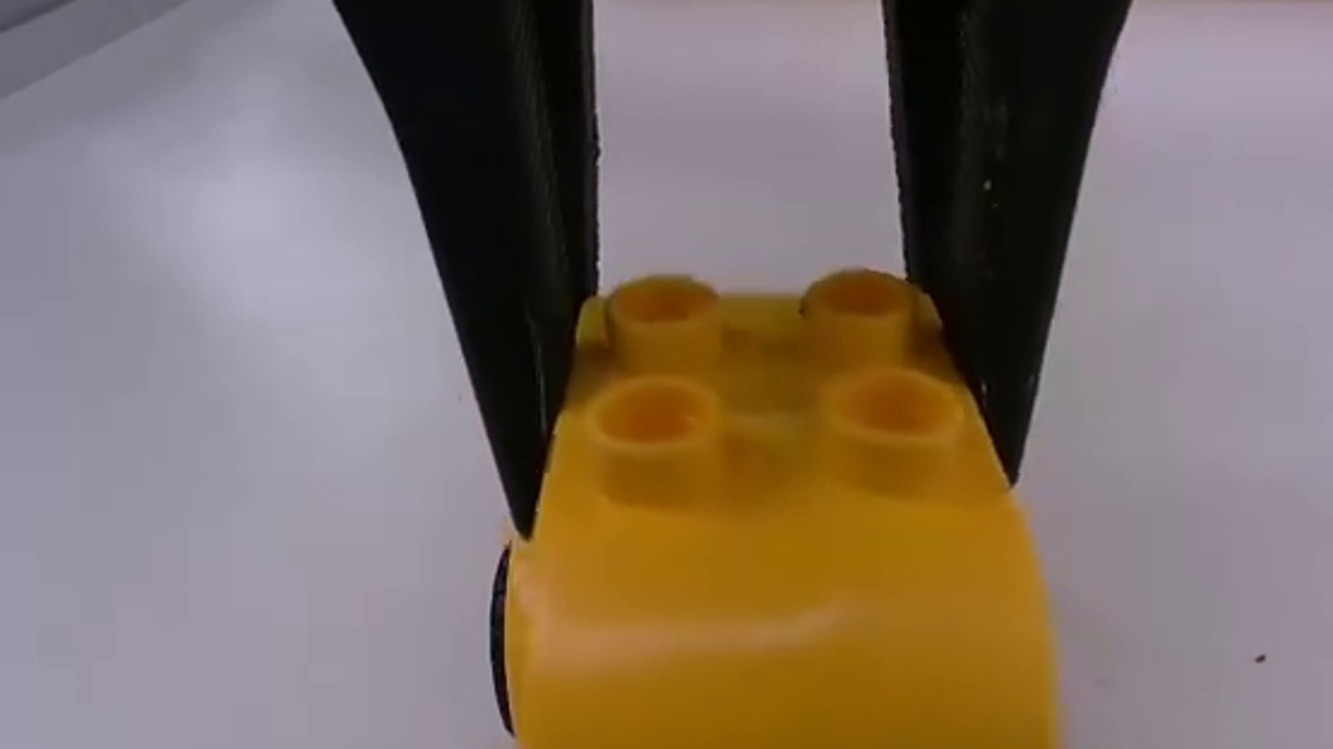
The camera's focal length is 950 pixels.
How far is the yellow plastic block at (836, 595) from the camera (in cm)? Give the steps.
True span ≈ 3.5 cm
Edges: (510, 614), (1040, 584)
Span in the image = √((1040 - 510)² + (614 - 584)²) = 531 px
Depth = focal length × true span / span in the image = 950 × 3.5 / 531 = 6.3 cm
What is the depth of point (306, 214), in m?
0.24
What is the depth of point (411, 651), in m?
0.14
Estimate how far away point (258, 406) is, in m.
0.18
